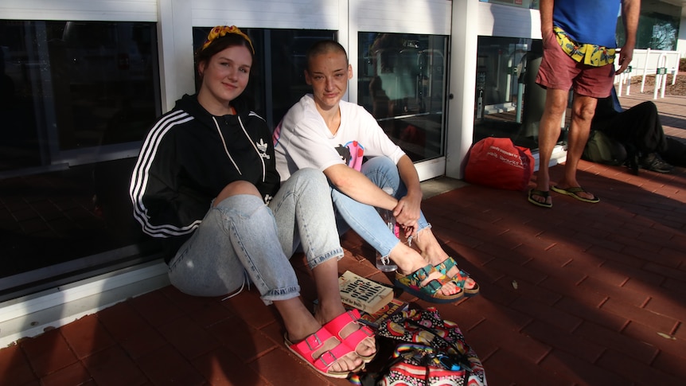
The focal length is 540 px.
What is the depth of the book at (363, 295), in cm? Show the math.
Edges: (338, 278), (393, 299)
Physical span: about 27.9 cm
Span in pixels = sqrt((393 - 338)^2 + (299 - 278)^2) = 59 px
Depth = focal length * physical span / span in pixels = 540 * 27.9 / 59 = 255.4 cm
